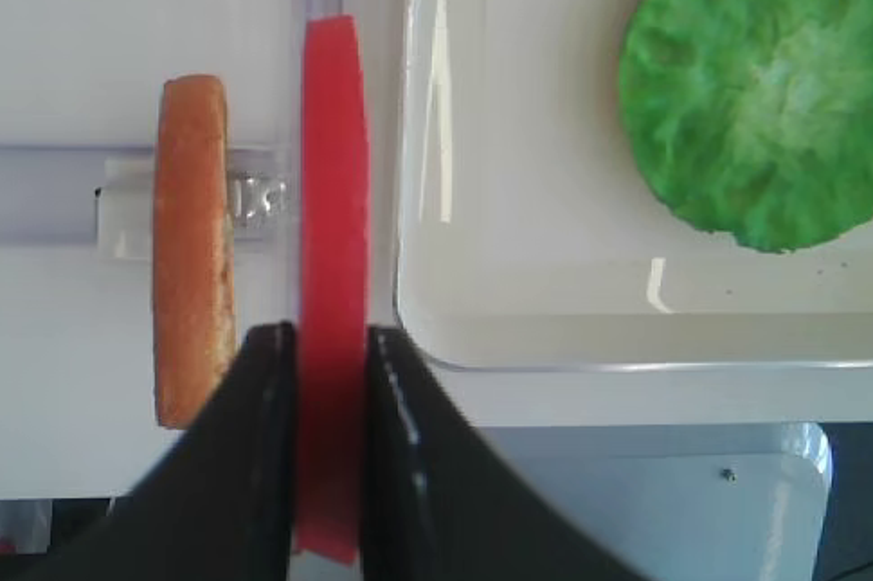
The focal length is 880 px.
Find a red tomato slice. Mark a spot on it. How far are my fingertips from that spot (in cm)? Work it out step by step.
Where the fingertips would meet: at (330, 363), depth ~ 12.1 cm
Red tomato slice: at (333, 220), depth ~ 10.1 cm
Ahead = object depth - fingertip depth = 10.1 - 12.1 = -2.0 cm
Right of the fingertips ~ 0.0 cm
Down from the fingertips ~ -2.1 cm
Straight-line distance = sqrt(ahead**2 + right**2 + down**2) = sqrt((-2.0)**2 + 0.0**2 + (-2.1)**2) = 2.9 cm
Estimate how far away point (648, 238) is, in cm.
31.3
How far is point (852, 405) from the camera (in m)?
0.335
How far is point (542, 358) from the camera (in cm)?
30.7
